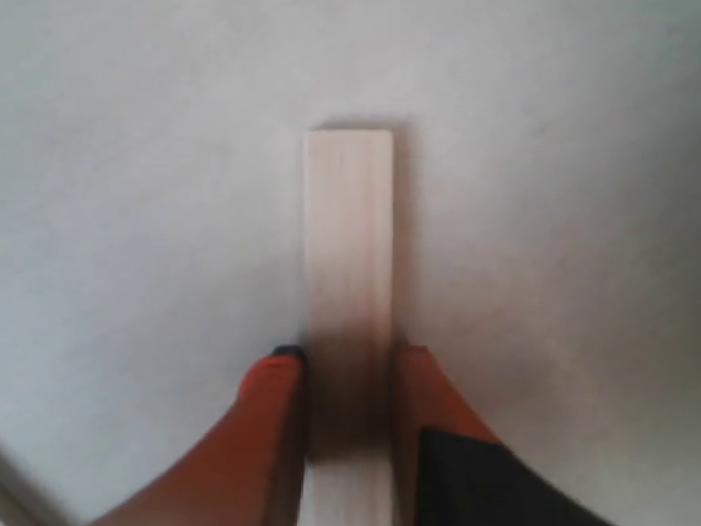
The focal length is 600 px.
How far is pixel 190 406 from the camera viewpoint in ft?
0.411

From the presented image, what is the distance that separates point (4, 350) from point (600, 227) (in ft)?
0.408

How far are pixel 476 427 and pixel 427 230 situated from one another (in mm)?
49

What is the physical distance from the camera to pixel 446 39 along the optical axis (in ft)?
0.400

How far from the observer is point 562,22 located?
12.4 centimetres

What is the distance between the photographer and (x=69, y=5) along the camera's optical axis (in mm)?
115

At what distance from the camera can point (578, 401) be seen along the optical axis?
0.133 m

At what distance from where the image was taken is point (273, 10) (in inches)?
4.66

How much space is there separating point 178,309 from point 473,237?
6.2cm

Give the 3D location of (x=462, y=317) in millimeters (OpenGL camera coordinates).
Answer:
(24, -11, -129)

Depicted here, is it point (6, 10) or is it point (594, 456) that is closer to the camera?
point (6, 10)

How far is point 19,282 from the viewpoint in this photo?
120 millimetres

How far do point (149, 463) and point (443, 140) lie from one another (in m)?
0.089

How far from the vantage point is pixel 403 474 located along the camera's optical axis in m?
0.076

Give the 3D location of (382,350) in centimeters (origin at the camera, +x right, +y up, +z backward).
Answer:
(0.6, -1.7, -11.8)

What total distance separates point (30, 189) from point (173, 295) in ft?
0.113

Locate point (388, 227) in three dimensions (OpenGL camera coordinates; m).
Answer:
(0.007, 0.007, -0.115)

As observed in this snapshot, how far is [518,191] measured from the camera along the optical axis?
0.127 m

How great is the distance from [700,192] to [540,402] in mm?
56
